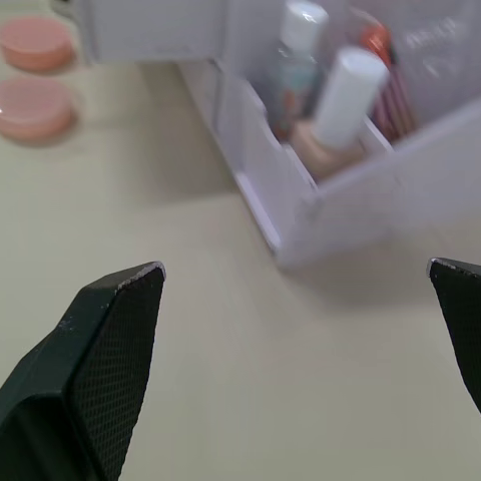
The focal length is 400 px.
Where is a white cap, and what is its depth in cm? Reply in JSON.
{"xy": [359, 77], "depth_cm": 18.0}
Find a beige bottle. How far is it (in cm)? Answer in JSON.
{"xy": [326, 142], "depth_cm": 20.8}
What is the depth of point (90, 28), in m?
0.21
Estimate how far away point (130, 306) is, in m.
0.08
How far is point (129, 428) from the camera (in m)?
0.07
